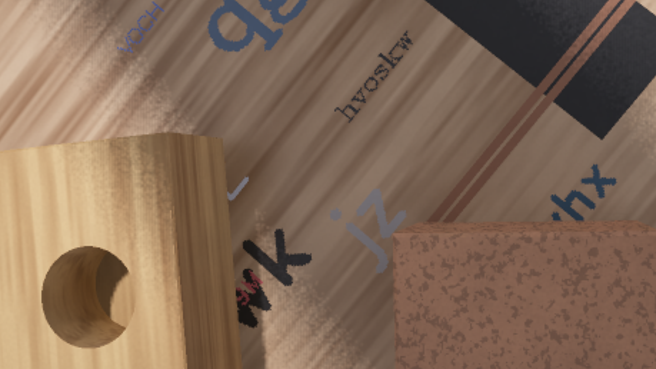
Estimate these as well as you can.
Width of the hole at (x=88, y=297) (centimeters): 2.2
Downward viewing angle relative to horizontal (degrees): 77
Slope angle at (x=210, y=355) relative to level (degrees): 90
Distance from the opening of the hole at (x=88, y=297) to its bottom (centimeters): 2.4
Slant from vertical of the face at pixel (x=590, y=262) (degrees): 90
